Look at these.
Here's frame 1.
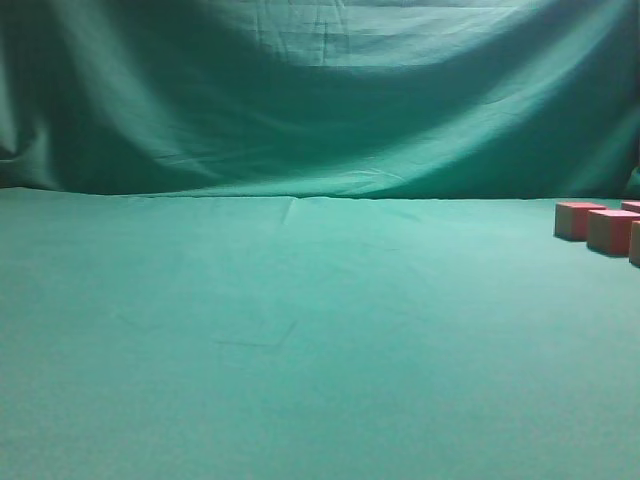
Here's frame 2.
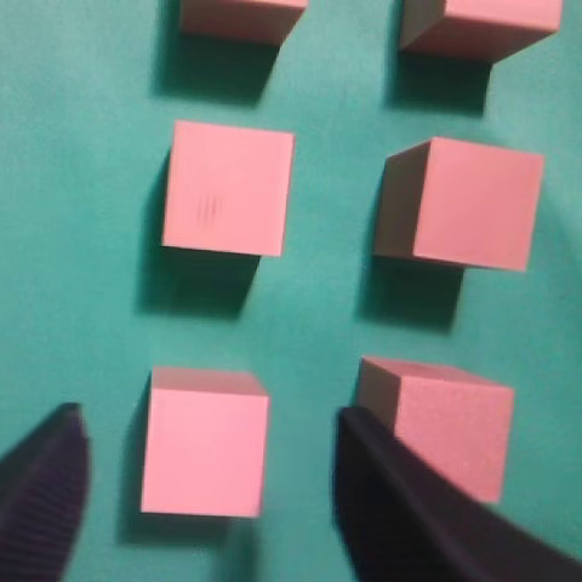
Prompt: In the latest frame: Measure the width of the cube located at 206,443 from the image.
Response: roughly 1.2 in

